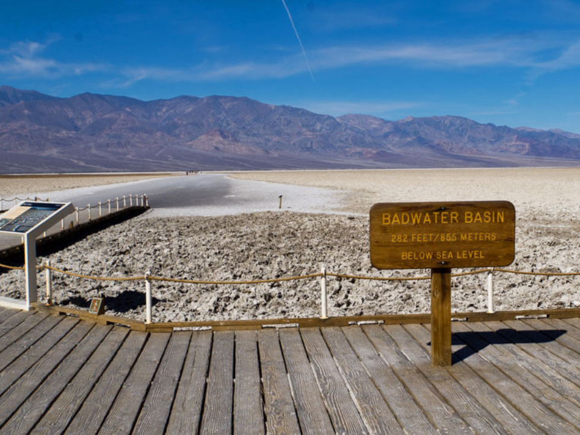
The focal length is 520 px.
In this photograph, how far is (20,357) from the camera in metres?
5.75

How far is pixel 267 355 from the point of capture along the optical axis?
18.4ft

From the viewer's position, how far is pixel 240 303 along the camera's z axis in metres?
11.8

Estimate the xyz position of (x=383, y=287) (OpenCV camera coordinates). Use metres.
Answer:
(2.28, 1.72, 12.55)

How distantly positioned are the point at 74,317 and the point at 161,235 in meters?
12.6

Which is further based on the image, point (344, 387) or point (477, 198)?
point (477, 198)

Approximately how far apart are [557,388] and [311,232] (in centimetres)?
1474

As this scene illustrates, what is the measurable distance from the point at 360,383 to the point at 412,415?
0.73m

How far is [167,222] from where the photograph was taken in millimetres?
23431

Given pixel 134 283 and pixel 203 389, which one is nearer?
pixel 203 389

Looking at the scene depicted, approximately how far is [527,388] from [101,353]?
4.38 meters

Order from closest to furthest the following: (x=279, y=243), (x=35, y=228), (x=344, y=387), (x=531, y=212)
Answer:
1. (x=344, y=387)
2. (x=35, y=228)
3. (x=279, y=243)
4. (x=531, y=212)

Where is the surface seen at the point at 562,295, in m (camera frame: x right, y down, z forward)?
(6.22, 1.78, 11.49)

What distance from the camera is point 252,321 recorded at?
257 inches

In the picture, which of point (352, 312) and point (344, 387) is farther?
point (352, 312)

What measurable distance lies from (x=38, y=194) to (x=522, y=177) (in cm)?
6151

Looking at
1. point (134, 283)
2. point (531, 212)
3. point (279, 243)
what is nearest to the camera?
point (134, 283)

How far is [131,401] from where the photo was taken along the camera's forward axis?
4.59m

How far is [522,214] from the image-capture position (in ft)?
78.8

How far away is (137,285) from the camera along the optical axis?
544 inches

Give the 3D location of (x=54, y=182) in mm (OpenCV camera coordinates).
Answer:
(-30017, -4440, 68519)

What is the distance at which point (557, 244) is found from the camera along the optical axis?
16.1 m

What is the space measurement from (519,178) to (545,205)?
41.9 metres
